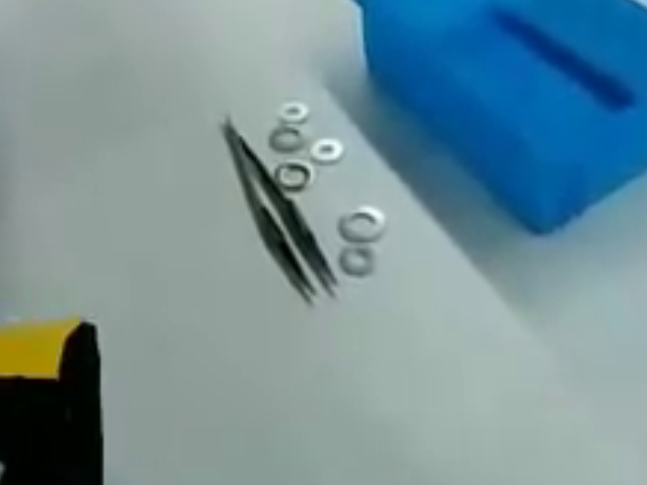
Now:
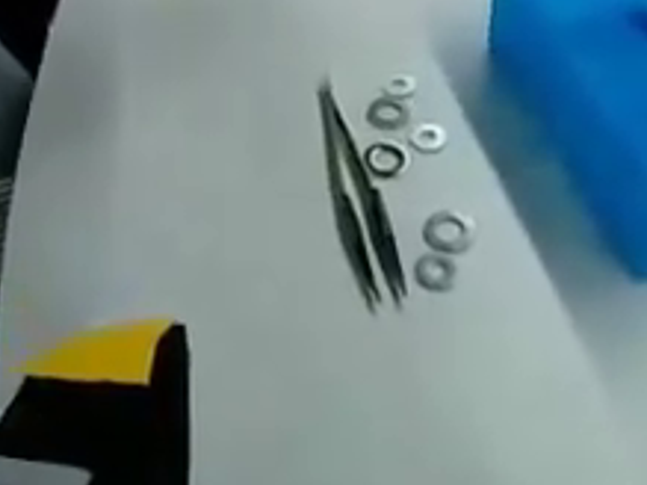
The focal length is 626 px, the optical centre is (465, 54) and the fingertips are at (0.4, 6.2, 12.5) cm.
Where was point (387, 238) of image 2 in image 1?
[308, 238]
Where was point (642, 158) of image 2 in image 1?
[520, 131]
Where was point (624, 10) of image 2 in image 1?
[486, 12]
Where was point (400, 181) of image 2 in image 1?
[310, 192]
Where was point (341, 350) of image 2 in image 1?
[285, 340]
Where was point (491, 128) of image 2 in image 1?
[382, 133]
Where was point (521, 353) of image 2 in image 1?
[446, 316]
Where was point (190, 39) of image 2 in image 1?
[93, 102]
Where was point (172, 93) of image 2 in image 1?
[86, 152]
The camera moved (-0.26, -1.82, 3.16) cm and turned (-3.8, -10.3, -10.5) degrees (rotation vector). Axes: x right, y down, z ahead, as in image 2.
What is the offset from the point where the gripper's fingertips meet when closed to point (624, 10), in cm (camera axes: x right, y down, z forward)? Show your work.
In image 1: (486, 12)
Lens distortion: small
Without the rotation = (486, 12) rotated by (3.8, 10.3, 10.5) degrees = (612, -16)
Parallax in y = -16 - 10 = -26 px
Pixels from centre = -16 - 54 = -70 px
Depth = (focal length * move down - pixels from centre * move ahead) / parallax = (626 * (-1.82) - (-70) * 3.16) / (-26) = (-1139.32 - (-221.2)) / (-26) = -918.12 / (-26) = 35.3 cm
Right of the camera ≈ 9.2 cm
Down from the camera ≈ -2.5 cm
Offset = (right, down, depth) - fingertips = (9.2, -2.5, 35.3) - (0.4, 6.2, 12.5) = (8.8, -8.7, 22.8) cm
Would closing now pinch that exact spot? no
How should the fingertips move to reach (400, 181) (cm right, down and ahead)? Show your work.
In image 1: (310, 192)
Lens distortion: small
Without the rotation = (310, 192) rotated by (3.8, 10.3, 10.5) degrees = (408, 127)
Parallax in y = 127 - 181 = -54 px
Pixels from centre = 127 - 54 = 73 px
Depth = (focal length * move down - pixels from centre * move ahead) / parallax = (626 * (-1.82) - 73 * 3.16) / (-54) = (-1139.32 - 230.68) / (-54) = -1370 / (-54) = 25.4 cm
Right of the camera ≈ -2.7 cm
Down from the camera ≈ 5.3 cm
Offset = (right, down, depth) - fingertips = (-2.7, 5.3, 25.4) - (0.4, 6.2, 12.5) = (-3.1, -0.9, 12.9) cm
Would closing now pinch that exact spot? no
